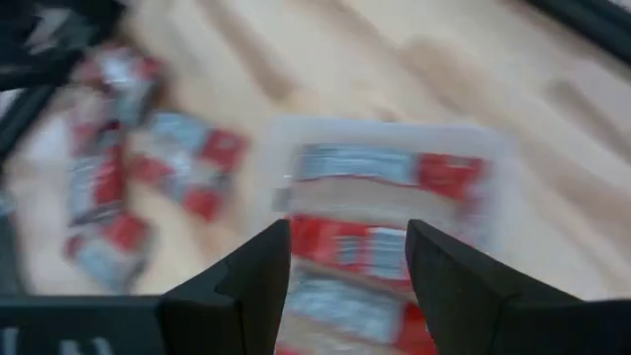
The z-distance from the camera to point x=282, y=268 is 90 mm.
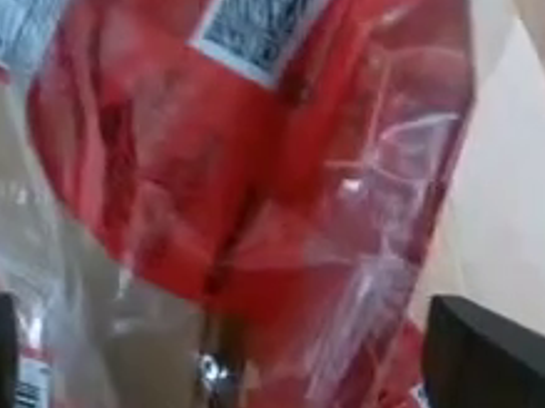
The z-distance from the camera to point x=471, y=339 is 96 mm.
